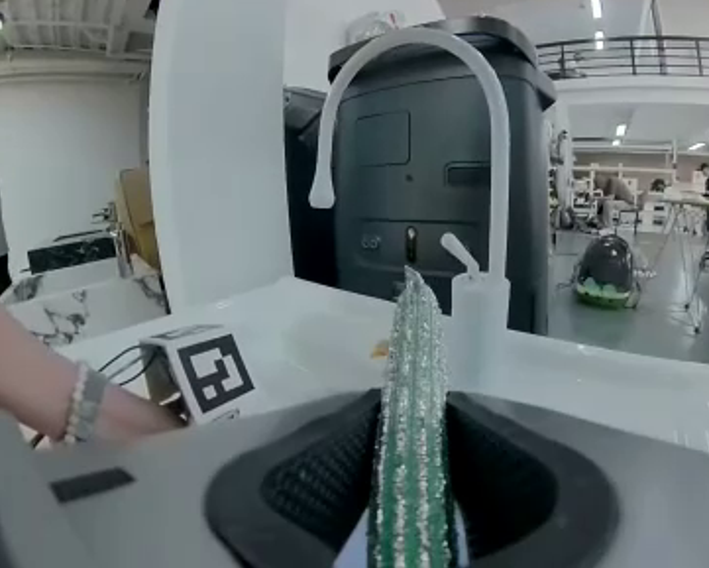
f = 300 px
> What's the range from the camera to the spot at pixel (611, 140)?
~346.4 centimetres
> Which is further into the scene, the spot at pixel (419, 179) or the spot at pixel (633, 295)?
the spot at pixel (633, 295)
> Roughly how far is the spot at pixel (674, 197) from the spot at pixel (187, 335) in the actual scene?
~186.9 centimetres
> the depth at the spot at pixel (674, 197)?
~89.2 centimetres
